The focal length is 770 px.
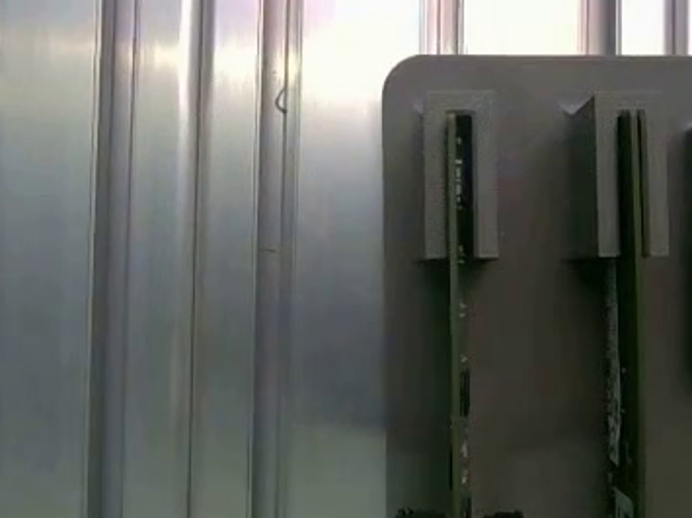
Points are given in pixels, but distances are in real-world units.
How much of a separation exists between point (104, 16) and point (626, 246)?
0.137 meters

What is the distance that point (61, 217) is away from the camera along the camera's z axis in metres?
0.194

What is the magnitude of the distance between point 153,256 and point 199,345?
0.025m

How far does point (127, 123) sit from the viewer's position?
195mm

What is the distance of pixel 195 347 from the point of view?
19.1 centimetres

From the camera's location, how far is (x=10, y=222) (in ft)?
0.638

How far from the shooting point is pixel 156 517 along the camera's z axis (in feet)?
0.625

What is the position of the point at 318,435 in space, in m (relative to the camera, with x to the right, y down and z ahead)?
(-0.006, 0.042, 0.187)

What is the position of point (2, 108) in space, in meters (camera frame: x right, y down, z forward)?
(-0.083, -0.037, 0.195)

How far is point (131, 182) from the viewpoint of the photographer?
0.636 ft

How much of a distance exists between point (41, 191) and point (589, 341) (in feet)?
0.449

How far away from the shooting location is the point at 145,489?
191 mm

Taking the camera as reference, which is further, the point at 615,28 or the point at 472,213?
the point at 615,28

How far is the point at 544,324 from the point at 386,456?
0.049 metres

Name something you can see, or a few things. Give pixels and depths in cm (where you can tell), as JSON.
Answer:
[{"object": "grey tray", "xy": [535, 361], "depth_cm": 17.8}, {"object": "ram", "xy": [461, 322]}]

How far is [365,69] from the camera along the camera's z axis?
0.189 metres
